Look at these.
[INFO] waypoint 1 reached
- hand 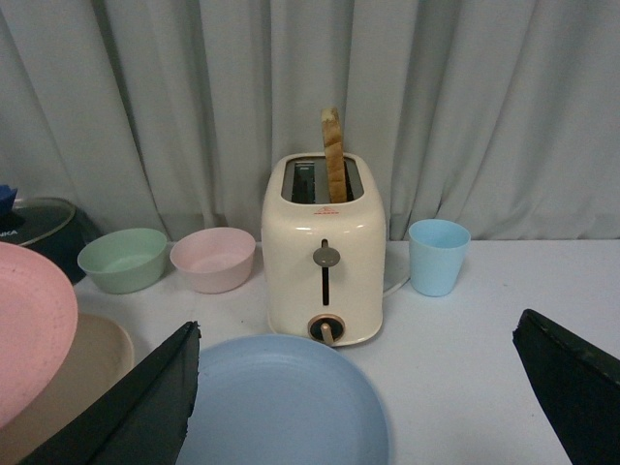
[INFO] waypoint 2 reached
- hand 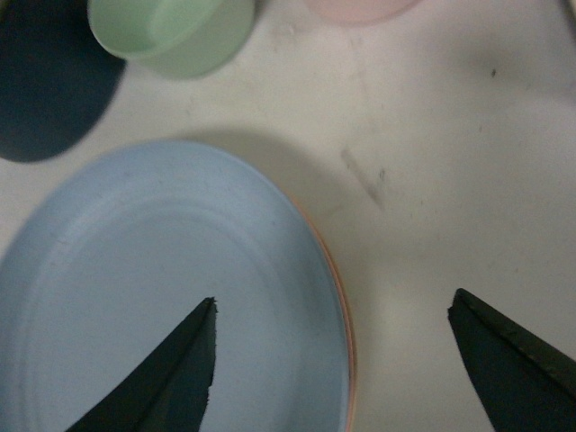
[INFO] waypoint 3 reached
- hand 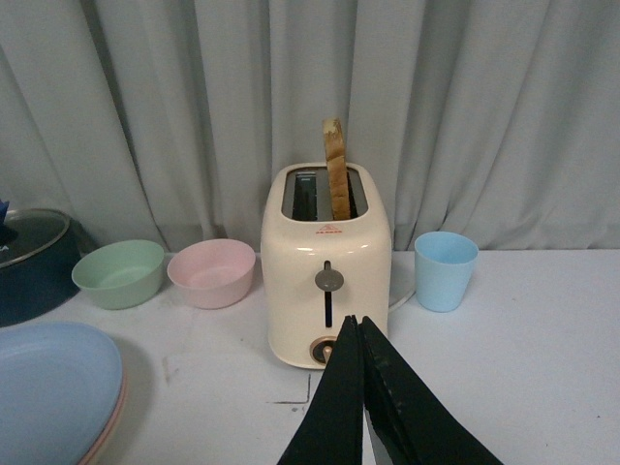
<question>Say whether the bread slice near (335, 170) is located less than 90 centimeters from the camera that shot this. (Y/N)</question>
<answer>Y</answer>
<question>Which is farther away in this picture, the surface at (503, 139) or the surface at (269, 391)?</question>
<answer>The surface at (503, 139)</answer>
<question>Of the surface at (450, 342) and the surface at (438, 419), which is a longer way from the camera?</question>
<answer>The surface at (450, 342)</answer>
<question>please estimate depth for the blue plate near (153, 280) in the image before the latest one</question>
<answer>Approximately 22.0 centimeters</answer>
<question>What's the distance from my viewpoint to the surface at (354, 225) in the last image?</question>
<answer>Approximately 36.0 centimeters</answer>
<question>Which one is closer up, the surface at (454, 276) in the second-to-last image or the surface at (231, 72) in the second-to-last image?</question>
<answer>The surface at (454, 276) in the second-to-last image</answer>
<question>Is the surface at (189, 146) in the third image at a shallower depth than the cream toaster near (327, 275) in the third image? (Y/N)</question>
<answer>N</answer>
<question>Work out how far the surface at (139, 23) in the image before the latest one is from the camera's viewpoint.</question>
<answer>Approximately 26.5 centimeters</answer>
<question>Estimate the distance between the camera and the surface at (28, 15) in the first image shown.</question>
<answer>Approximately 43.5 centimeters</answer>
